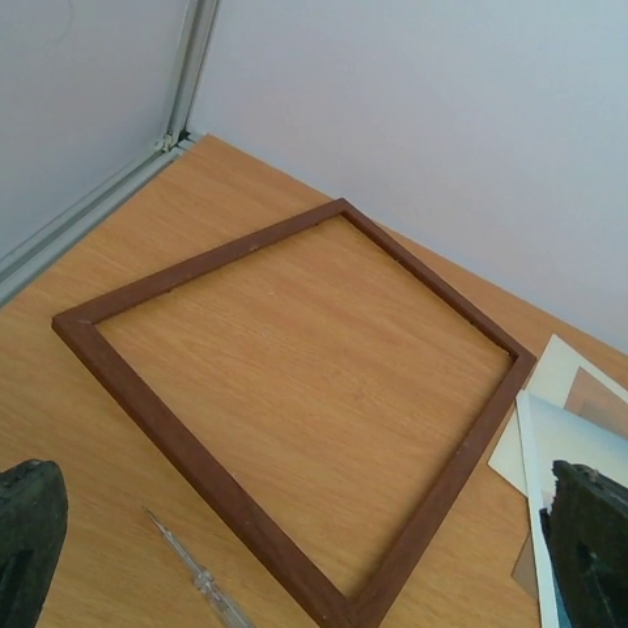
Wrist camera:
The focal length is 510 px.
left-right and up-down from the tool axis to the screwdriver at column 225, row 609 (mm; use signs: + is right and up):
[-53, -248]
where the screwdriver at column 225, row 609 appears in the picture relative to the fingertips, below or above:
below
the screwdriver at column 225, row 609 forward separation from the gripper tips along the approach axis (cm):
14
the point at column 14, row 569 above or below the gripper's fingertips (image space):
below
